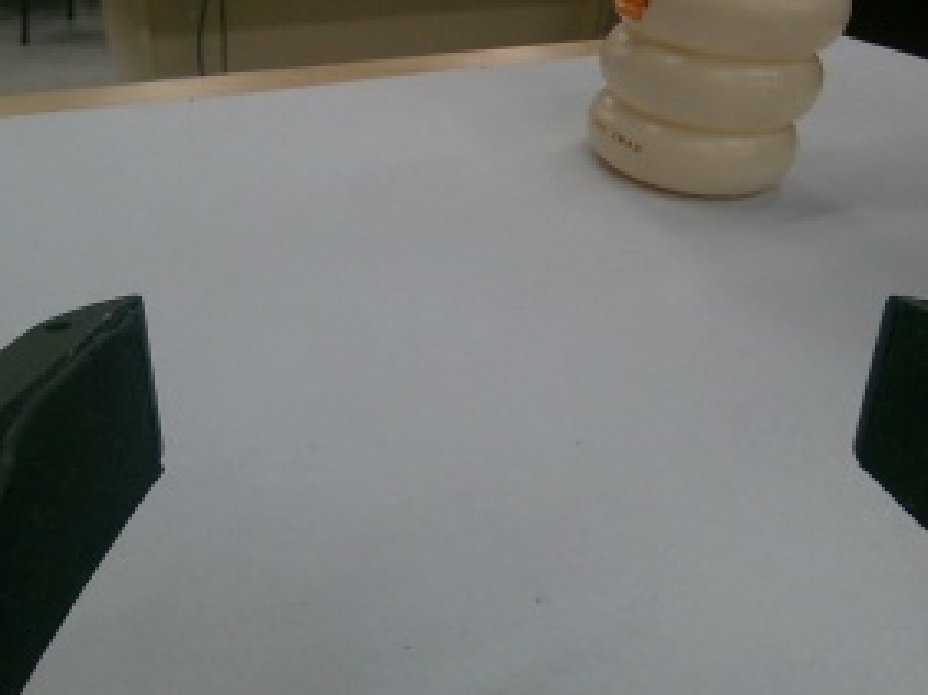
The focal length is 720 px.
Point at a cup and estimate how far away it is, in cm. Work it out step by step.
Location: (719, 37)
Endpoints: (605, 48), (817, 92)
Apparent size = sqrt((817 - 605)**2 + (92 - 48)**2) = 217 px
Actual size ~ 9.6 cm
Distance = focal length * actual size / apparent size = 720 * 9.6 / 217 = 31.9 cm
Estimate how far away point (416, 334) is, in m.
0.233
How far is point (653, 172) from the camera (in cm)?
33.4
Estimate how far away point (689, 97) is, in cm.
31.1
